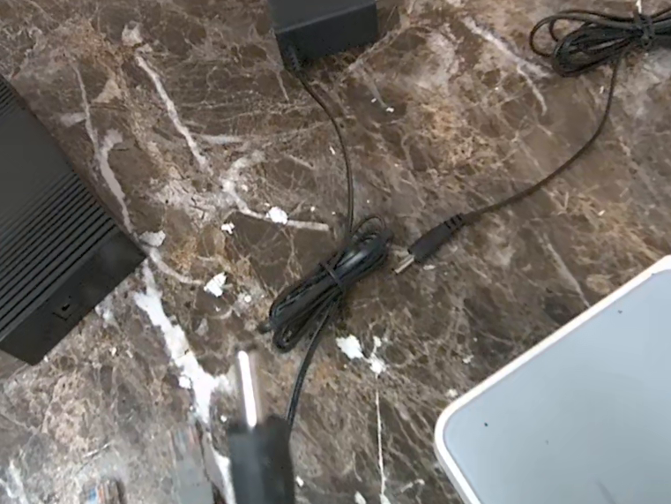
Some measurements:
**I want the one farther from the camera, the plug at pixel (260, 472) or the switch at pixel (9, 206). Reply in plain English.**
Checking the plug at pixel (260, 472) against the switch at pixel (9, 206), the farther from the camera turns out to be the switch.

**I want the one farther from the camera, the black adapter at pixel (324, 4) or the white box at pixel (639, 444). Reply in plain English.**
Checking the black adapter at pixel (324, 4) against the white box at pixel (639, 444), the farther from the camera turns out to be the black adapter.

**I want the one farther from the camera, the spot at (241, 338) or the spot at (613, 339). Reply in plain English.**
Checking the spot at (241, 338) against the spot at (613, 339), the farther from the camera turns out to be the spot at (241, 338).

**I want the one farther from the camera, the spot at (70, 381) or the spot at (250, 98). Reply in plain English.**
Checking the spot at (70, 381) against the spot at (250, 98), the farther from the camera turns out to be the spot at (250, 98).

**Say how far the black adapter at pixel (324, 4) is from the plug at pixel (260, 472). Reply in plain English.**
The plug at pixel (260, 472) lies at a distance from the black adapter at pixel (324, 4) of about 234 mm.

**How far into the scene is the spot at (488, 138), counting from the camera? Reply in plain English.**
The camera sees the spot at (488, 138) at a depth of 263 mm.

